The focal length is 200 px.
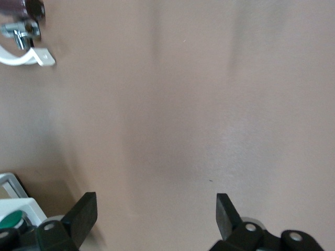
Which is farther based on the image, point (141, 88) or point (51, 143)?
point (51, 143)

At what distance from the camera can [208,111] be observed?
0.272m

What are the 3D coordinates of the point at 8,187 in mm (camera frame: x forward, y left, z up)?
(469, 374, -139)

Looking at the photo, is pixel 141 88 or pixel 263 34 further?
pixel 141 88

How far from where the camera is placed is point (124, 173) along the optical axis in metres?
0.367

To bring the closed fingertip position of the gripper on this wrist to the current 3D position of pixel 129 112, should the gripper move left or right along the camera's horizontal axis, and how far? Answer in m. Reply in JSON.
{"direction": "left", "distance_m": 0.051}

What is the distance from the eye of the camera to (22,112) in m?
0.386

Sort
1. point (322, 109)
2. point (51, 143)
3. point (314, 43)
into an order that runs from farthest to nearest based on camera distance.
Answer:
point (51, 143) → point (322, 109) → point (314, 43)

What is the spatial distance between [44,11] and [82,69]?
9.3 cm

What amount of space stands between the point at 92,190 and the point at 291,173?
359mm

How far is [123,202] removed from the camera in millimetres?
399

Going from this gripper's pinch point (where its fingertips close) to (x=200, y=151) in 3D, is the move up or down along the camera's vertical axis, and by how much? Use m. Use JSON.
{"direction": "up", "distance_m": 0.028}

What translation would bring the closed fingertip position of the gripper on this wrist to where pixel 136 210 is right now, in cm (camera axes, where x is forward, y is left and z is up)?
(23.2, 5.3, -9.9)

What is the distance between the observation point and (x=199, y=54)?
0.247 metres

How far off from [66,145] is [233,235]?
366mm

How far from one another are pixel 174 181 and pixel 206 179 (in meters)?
0.054

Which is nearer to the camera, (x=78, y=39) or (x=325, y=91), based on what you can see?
(x=325, y=91)

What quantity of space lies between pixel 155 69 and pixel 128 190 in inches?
9.16

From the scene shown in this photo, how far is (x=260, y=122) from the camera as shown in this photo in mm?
257

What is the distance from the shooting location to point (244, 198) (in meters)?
0.309

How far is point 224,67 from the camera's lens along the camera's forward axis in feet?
0.801

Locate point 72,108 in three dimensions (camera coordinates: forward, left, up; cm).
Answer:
(34.3, 16.4, 3.3)

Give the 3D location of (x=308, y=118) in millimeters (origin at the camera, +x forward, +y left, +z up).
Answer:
(237, -164, 11)

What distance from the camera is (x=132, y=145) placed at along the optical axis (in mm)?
335

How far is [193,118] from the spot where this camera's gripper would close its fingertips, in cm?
14.7

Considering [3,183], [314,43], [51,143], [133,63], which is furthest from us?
[3,183]

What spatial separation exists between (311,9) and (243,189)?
0.236 meters
